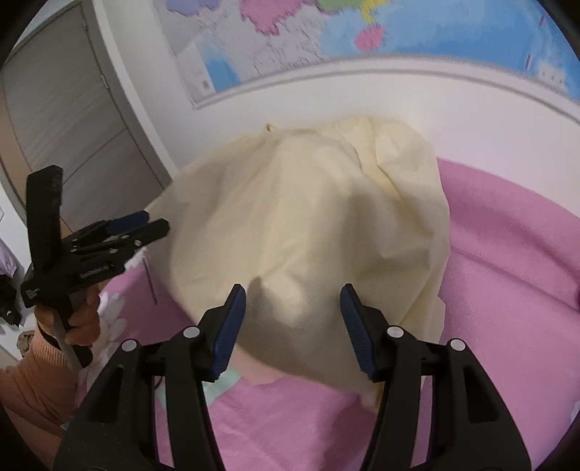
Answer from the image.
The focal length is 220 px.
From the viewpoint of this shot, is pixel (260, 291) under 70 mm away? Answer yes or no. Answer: no
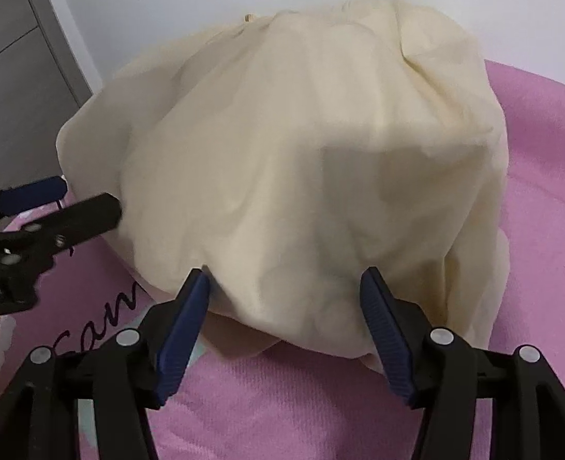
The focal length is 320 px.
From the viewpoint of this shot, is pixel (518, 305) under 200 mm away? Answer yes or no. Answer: yes
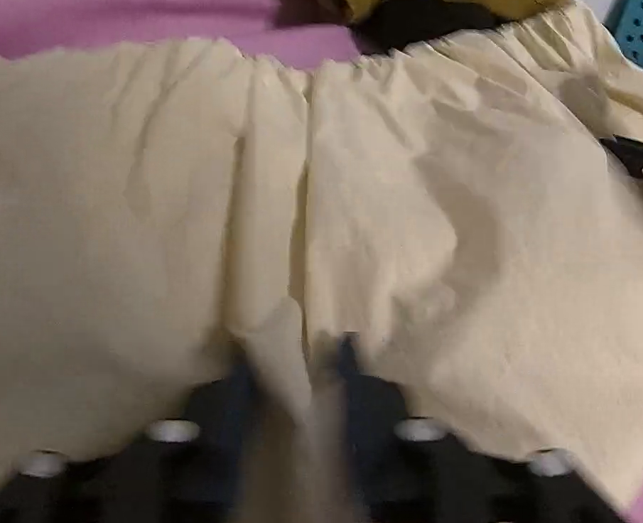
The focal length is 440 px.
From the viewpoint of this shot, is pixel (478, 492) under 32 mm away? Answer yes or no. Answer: no
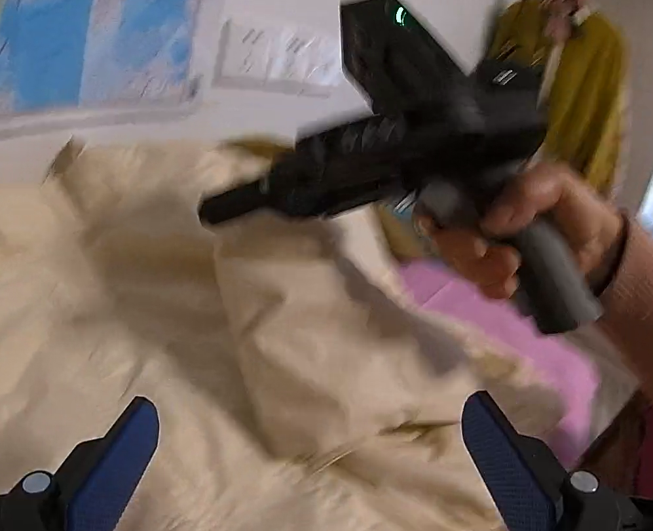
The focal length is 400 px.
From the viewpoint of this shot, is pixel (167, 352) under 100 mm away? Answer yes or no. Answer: no
